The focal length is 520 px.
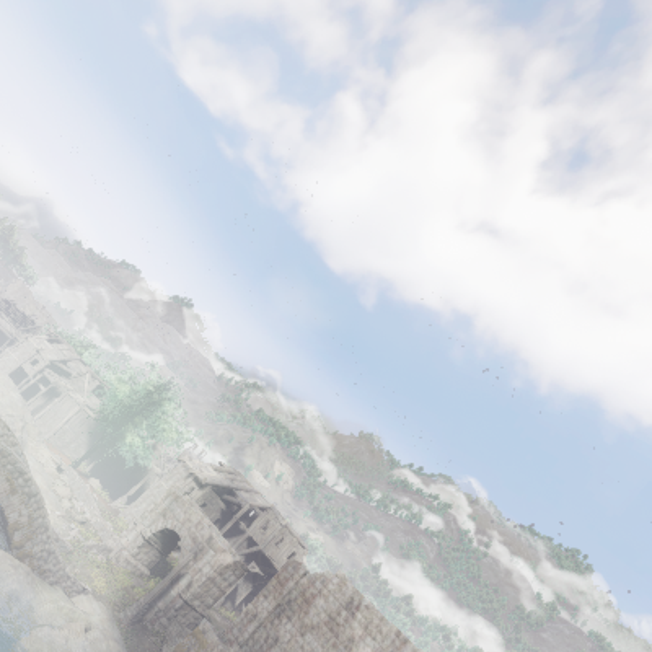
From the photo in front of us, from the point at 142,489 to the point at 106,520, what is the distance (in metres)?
21.2

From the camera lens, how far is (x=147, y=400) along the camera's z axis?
49659 mm

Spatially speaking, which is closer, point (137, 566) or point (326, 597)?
point (326, 597)

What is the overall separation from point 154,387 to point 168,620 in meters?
23.4

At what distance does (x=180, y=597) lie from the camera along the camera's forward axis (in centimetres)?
2991

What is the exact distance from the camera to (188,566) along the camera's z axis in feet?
102

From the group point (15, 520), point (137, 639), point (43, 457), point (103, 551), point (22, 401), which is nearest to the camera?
point (15, 520)

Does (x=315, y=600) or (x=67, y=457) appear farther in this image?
(x=67, y=457)

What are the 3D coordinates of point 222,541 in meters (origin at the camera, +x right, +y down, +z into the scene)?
(-7.21, 14.62, 34.33)

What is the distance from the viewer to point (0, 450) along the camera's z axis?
21.2m

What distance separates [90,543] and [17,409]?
2167cm

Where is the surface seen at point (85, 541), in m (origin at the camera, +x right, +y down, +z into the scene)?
(-16.09, 14.41, 32.41)

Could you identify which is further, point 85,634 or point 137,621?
point 137,621

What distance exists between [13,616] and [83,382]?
39168 mm

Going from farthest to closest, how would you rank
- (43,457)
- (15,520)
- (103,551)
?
(43,457), (103,551), (15,520)

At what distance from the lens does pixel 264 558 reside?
46.8 metres

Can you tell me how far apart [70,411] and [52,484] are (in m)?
17.5

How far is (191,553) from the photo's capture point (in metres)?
29.4

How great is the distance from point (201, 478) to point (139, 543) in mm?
11293

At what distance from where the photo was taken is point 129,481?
56.8 metres

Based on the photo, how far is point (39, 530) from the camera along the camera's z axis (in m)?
23.6

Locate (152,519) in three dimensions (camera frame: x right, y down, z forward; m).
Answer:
(-12.09, 13.33, 34.23)

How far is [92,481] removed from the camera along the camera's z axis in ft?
161
